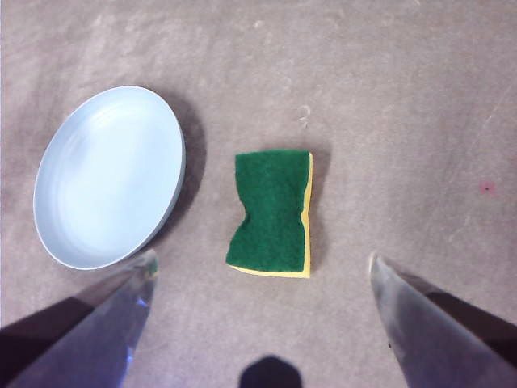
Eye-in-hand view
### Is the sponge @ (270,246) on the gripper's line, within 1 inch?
nope

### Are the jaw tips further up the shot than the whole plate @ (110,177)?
nope

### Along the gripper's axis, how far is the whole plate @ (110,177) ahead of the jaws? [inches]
~10.5 inches

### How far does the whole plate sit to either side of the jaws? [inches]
left: 6.7 inches

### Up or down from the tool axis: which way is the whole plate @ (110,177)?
down

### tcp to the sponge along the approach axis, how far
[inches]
~5.4 inches

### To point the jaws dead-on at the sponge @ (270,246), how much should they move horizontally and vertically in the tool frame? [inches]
right: 0.2 inches, down: 2.8 inches

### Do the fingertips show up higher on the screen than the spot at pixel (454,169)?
nope

